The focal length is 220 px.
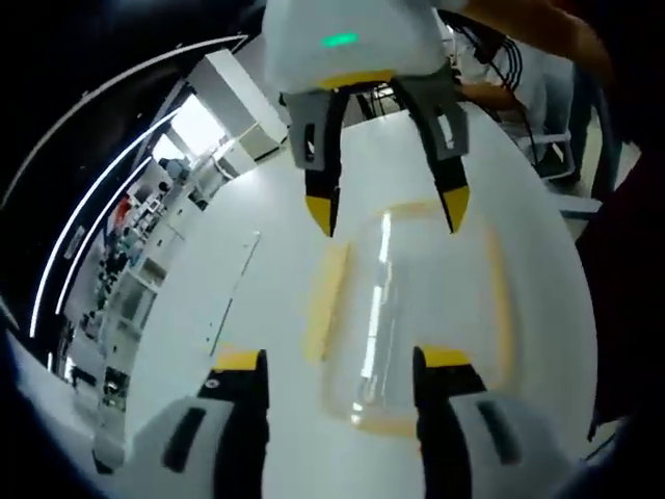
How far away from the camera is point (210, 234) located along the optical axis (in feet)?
2.177

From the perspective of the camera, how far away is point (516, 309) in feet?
0.531

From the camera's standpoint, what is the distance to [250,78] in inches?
131.58

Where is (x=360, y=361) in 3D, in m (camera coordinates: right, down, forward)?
(0.025, 0.123, 0.216)

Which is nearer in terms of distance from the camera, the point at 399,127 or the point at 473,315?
the point at 473,315

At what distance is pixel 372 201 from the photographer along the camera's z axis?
365 millimetres

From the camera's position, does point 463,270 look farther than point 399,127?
No

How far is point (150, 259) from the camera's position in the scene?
5.114 ft

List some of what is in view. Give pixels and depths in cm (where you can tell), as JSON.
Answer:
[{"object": "person", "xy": [634, 239]}, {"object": "box", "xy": [416, 312], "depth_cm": 22.1}]

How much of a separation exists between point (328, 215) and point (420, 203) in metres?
0.200

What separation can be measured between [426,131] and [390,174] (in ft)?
0.957

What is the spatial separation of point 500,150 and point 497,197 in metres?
0.136

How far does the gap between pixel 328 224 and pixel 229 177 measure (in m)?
2.757

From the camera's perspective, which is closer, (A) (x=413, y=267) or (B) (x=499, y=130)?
(A) (x=413, y=267)

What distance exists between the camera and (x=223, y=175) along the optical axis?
7.704 feet

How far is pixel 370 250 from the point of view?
0.303 metres

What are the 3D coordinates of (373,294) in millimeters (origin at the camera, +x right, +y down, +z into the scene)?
(44, 56, 259)

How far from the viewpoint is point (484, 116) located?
366 millimetres
